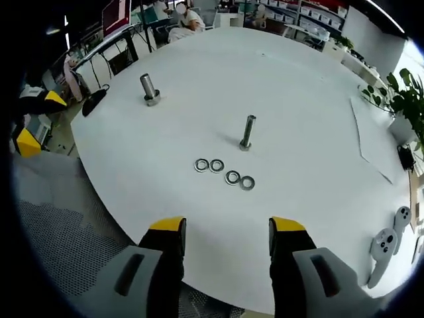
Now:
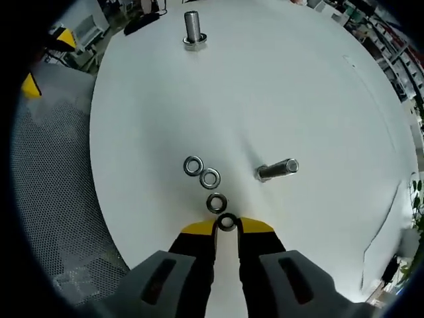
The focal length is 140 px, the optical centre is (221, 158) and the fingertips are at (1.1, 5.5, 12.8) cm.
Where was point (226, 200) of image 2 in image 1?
[235, 172]
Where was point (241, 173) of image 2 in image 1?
[232, 152]
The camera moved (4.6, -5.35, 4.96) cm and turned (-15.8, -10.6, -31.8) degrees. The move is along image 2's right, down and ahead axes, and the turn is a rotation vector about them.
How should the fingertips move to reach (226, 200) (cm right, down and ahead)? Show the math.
Same point in image 1: (235, 172)
Lens distortion: small
Without the rotation = (235, 172) rotated by (15.8, 10.6, 31.8) degrees = (262, 148)
Parallax in y = 148 - 200 = -52 px
Pixels from centre = 148 - 158 = -10 px
Depth = (focal length * move down - pixels from centre * move ahead) / parallax = (140 * (-5.35) - (-10) * 4.96) / (-52) = (-749 - (-49.6)) / (-52) = -699.4 / (-52) = 13.4 cm
Right of the camera ≈ 0.5 cm
Down from the camera ≈ 4.2 cm
From the fingertips = (right, down, depth) - fingertips = (0.5, 4.2, 13.4) - (1.1, 5.5, 12.8) = (-0.6, -1.3, 0.6) cm
Is that point where the fingertips would close? maybe
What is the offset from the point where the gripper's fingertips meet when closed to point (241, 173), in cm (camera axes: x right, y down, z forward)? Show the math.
Same point in image 1: (232, 152)
Lens distortion: small
Without the rotation = (232, 152) rotated by (15.8, 10.6, 31.8) degrees = (271, 128)
Parallax in y = 128 - 173 = -45 px
Pixels from centre = 128 - 158 = -30 px
Depth = (focal length * move down - pixels from centre * move ahead) / parallax = (140 * (-5.35) - (-30) * 4.96) / (-45) = (-749 - (-148.8)) / (-45) = -600.2 / (-45) = 13.3 cm
Right of the camera = (x - centre x) * depth / focal length = (241 - 221) * 13.3 / 140 = 1.9 cm
Down from the camera = (y - centre y) * depth / focal length = (173 - 158) * 13.3 / 140 = 1.4 cm
From the fingertips = (right, down, depth) - fingertips = (1.9, 1.4, 13.3) - (1.1, 5.5, 12.8) = (0.8, -4.1, 0.5) cm
Is that point where the fingertips would close? no
